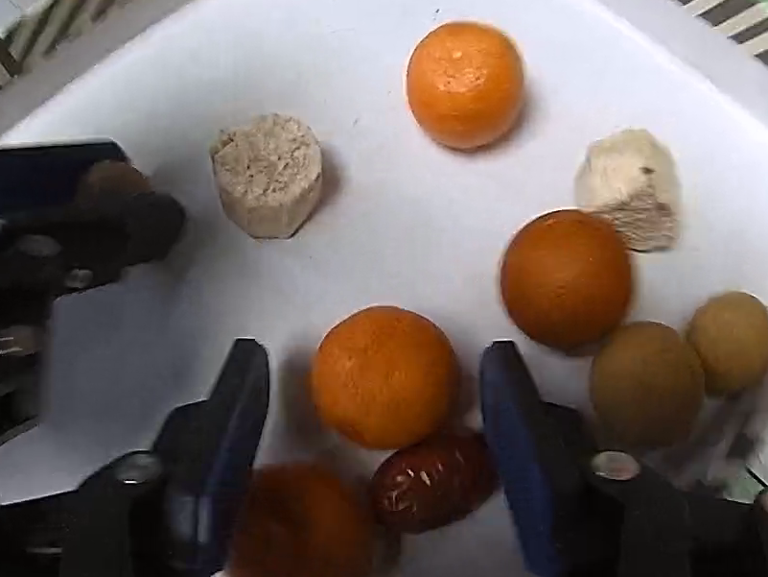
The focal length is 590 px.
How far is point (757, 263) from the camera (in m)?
0.136
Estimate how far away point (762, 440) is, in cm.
8.5
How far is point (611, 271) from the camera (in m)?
0.115
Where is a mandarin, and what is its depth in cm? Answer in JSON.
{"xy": [565, 276], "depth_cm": 11.6}
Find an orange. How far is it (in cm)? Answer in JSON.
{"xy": [463, 68], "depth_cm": 14.4}
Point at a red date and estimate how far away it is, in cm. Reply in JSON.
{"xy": [437, 480], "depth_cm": 10.8}
